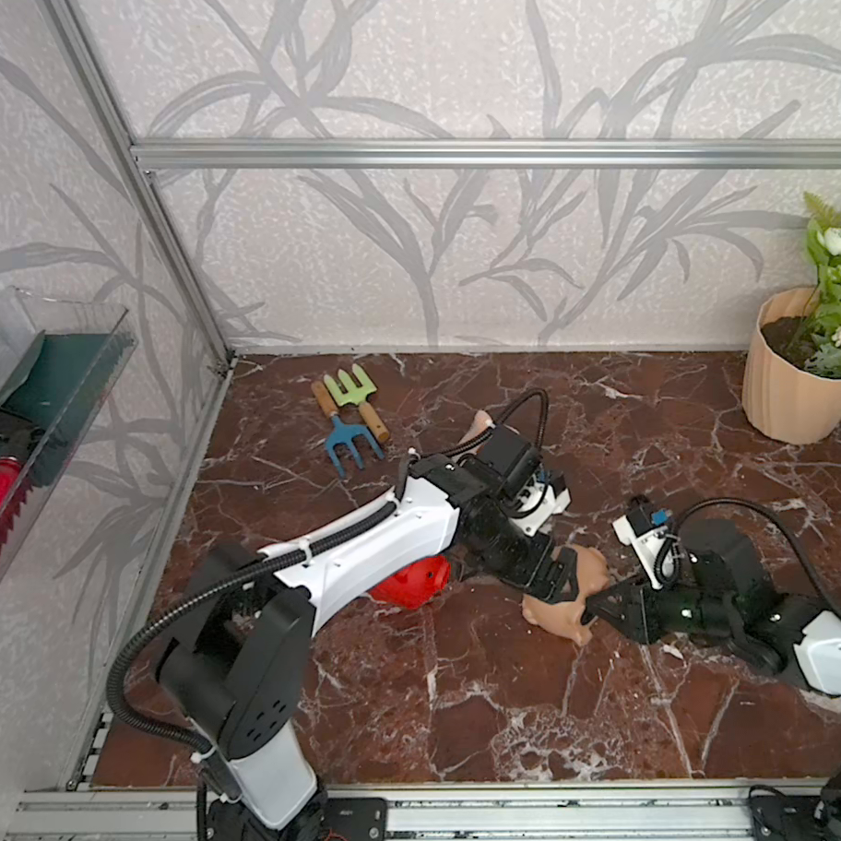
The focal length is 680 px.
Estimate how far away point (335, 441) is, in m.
1.083
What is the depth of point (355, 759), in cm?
80.4
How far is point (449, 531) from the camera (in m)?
0.613
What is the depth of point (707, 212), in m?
1.065
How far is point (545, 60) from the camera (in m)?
0.887
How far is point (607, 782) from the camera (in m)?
0.793
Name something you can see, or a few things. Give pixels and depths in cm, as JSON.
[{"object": "blue toy garden fork", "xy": [339, 433], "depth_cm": 110.0}, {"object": "peach flower pot", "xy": [786, 399], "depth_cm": 100.4}, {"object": "green trowel in tray", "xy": [60, 381], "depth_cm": 76.9}, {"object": "green toy garden rake", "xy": [359, 394], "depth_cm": 115.9}, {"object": "aluminium frame crossbar", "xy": [155, 157], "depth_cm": 94.9}]
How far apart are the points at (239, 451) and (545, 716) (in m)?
0.627
